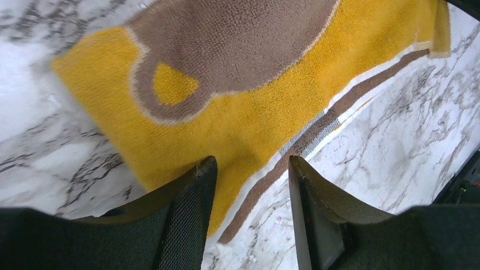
- Measure the gap from the fingertips to the towel at pixel [242, 68]. In cm, please. No need to be exact. Write numbers in words.
- five centimetres
